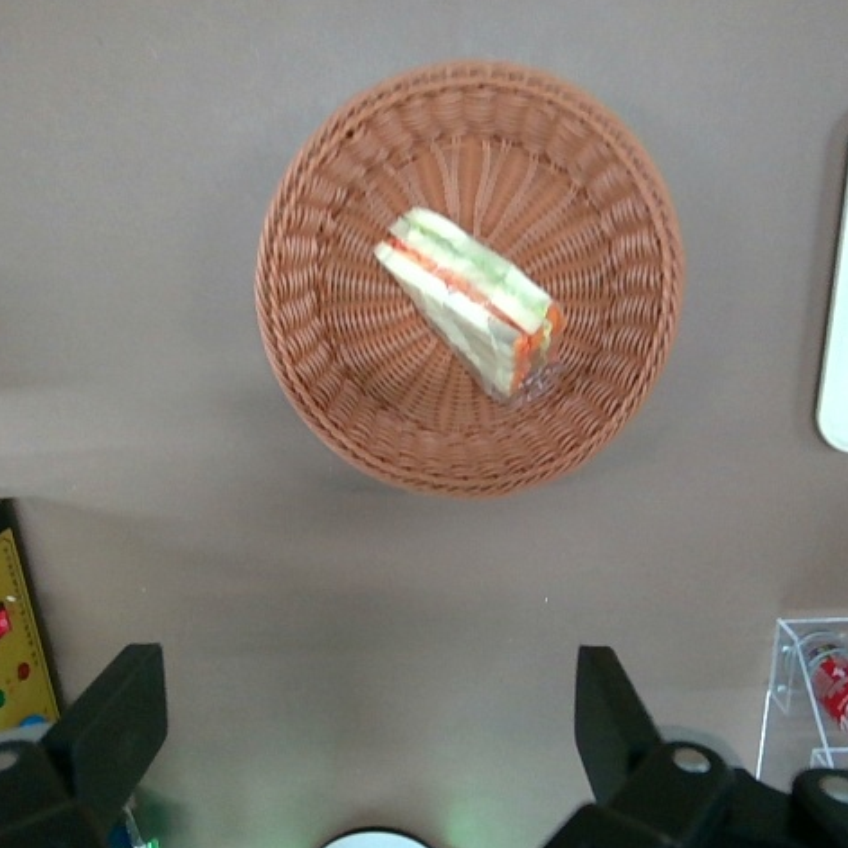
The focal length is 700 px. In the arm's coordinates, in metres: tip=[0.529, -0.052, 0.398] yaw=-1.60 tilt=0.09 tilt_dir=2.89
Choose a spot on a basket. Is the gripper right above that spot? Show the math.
Basket: pixel (319, 377)
Where the gripper would land: (418, 376)
Gap right in the picture ~ -0.073 m
Gap up in the picture ~ 0.003 m
Picture right, in the arm's axes = (cos(yaw), sin(yaw)) = (cos(-1.60), sin(-1.60)) = (-0.029, -1.000)
Picture up, in the arm's axes = (-sin(yaw), cos(yaw)) = (1.000, -0.029)
Move = gap right * picture right + gap up * picture up = -0.073 * (-0.029, -1.000) + 0.003 * (1.000, -0.029) = (0.005, 0.073) m
New position = tip + move = (0.529, -0.052) + (0.005, 0.073) = (0.534, 0.021) m
Distance to move = sqrt(0.005**2 + 0.073**2) = 0.073 m
Lined up (within 0.02 m)? 0.073 >= 0.02, so no
